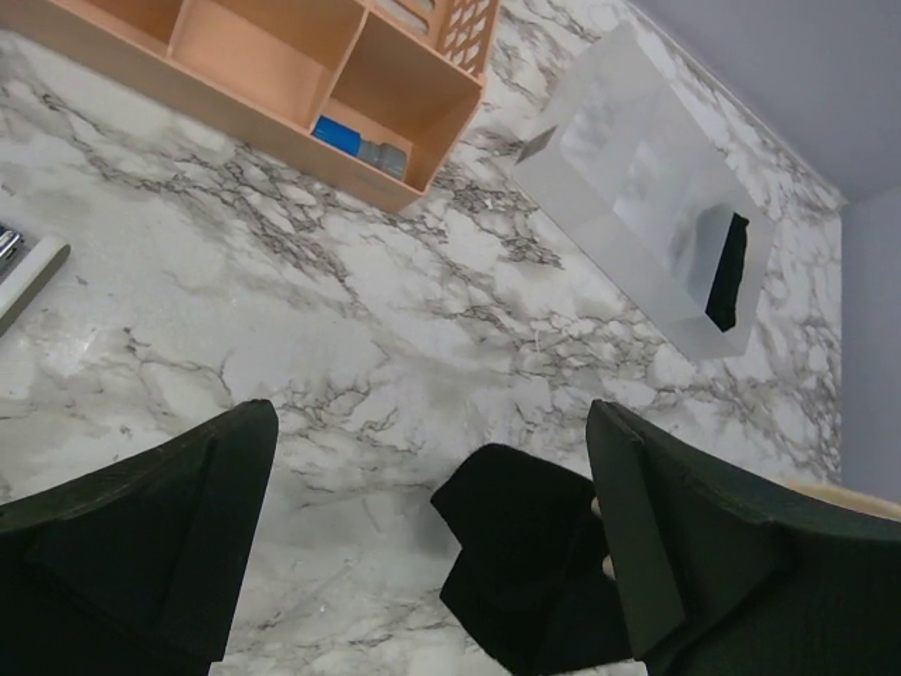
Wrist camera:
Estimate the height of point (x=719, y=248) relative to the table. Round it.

roughly 2 in

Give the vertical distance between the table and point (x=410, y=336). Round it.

roughly 0 in

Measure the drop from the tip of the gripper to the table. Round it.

roughly 8 in

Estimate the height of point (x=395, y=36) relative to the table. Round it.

roughly 3 in

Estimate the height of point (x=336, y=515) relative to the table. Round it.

roughly 0 in

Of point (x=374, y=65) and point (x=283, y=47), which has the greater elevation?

point (x=374, y=65)

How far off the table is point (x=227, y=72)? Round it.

roughly 1 in

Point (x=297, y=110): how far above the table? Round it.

roughly 1 in

